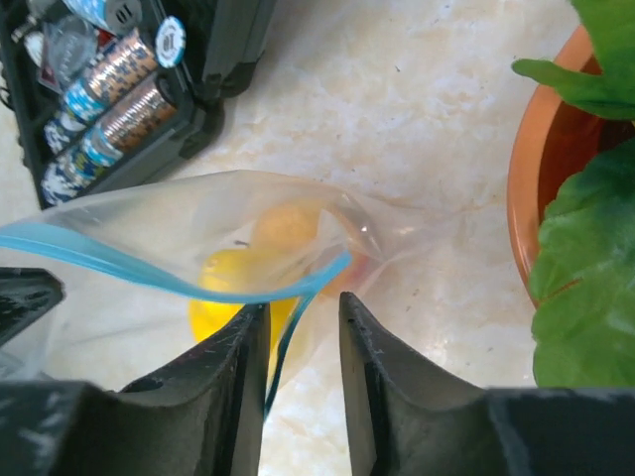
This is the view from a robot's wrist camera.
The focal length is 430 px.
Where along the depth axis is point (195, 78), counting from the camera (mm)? Approx. 345 mm.
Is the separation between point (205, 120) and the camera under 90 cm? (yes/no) Yes.
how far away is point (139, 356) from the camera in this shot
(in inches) Approx. 16.3 in.
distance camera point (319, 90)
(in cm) Approx. 36.1 cm.
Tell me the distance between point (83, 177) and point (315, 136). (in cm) Approx. 21.8 cm.
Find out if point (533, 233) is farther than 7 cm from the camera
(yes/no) Yes.
